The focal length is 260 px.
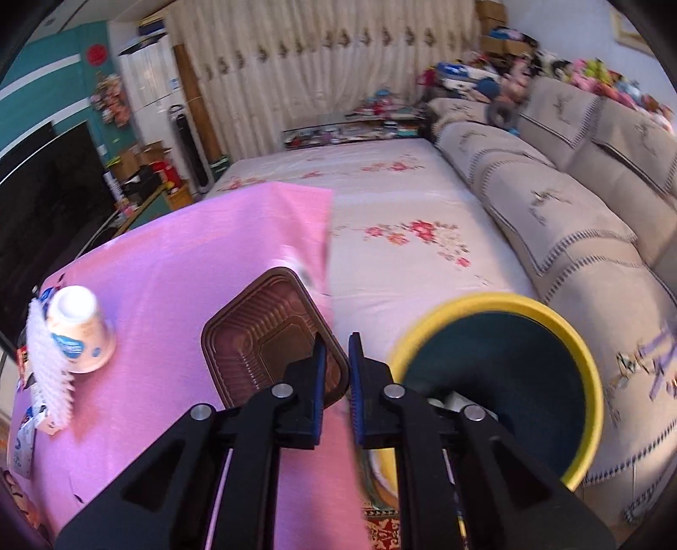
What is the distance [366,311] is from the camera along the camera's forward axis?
826mm

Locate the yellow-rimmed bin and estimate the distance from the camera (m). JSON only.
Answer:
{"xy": [499, 380], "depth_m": 0.295}

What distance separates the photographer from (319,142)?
208.4 cm

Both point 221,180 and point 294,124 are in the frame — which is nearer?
point 221,180

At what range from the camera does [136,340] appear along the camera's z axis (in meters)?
0.205

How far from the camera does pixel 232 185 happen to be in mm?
1808

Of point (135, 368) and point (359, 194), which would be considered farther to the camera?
point (359, 194)

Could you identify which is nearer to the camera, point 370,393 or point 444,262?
point 370,393

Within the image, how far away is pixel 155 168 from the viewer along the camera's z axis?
1693mm

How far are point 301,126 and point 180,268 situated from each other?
255.8 centimetres

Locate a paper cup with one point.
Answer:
(80, 334)

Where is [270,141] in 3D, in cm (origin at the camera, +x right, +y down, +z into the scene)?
(-68.9, -143.2, 241.0)

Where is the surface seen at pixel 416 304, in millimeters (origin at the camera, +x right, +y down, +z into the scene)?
(261, 89, 818)

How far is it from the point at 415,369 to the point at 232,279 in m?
0.208

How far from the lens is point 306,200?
1.083 ft

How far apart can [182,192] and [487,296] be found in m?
2.436

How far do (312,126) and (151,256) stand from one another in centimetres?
238.3

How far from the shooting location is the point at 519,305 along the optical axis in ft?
0.729

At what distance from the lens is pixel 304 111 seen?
88.98 inches

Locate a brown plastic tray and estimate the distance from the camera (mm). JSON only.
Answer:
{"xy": [271, 334], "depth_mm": 142}
